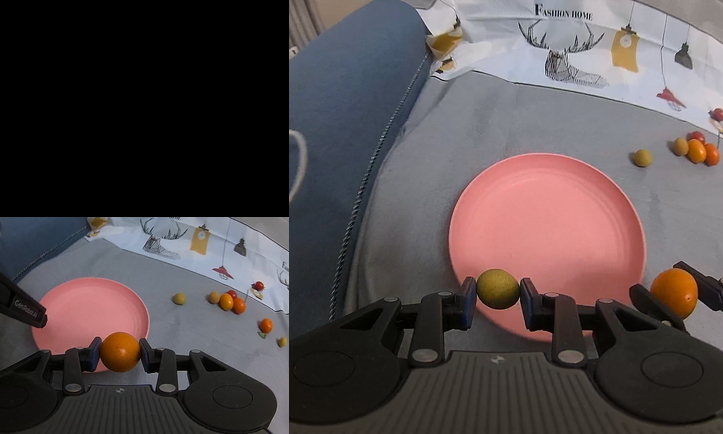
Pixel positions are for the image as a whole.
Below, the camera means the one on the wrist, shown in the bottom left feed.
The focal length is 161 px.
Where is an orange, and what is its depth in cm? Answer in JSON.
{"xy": [120, 351], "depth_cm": 11.7}
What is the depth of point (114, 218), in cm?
56.3
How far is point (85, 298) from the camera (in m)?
0.309
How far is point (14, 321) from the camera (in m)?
0.253
